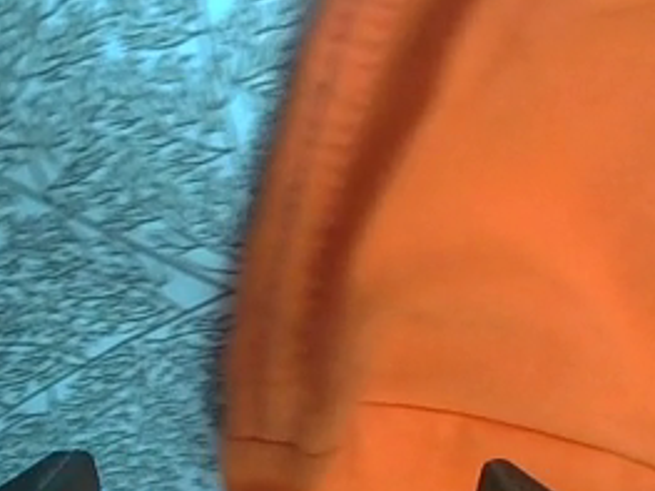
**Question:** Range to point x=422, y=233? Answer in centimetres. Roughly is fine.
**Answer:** 18 cm

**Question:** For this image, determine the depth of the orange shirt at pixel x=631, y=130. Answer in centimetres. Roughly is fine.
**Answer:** 19 cm

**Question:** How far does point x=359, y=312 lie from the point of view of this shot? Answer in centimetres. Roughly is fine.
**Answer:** 18 cm

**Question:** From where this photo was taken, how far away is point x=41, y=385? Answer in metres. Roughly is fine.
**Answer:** 0.17 m

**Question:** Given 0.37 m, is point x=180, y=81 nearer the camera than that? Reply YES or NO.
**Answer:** YES

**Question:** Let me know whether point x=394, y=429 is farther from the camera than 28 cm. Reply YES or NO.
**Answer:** NO

